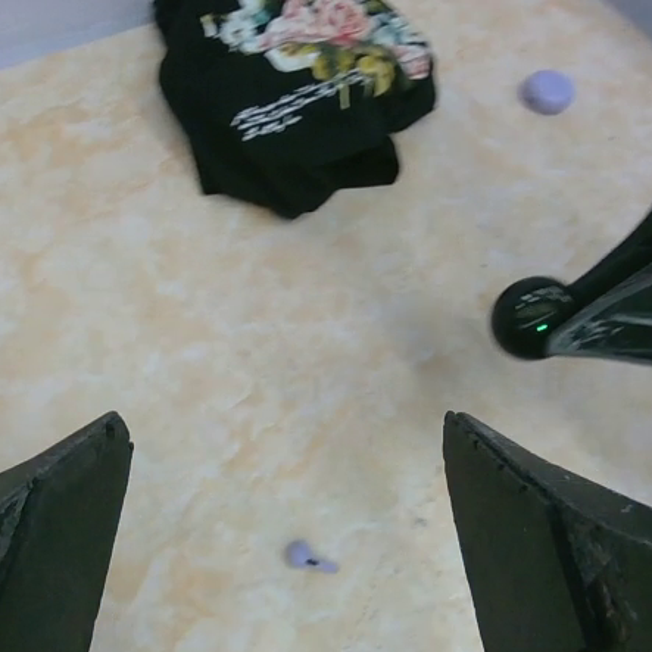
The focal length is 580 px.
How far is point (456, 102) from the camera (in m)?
0.581
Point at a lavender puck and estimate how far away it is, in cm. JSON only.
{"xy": [546, 89], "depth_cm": 57.9}
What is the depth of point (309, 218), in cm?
49.7
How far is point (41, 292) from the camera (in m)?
0.439
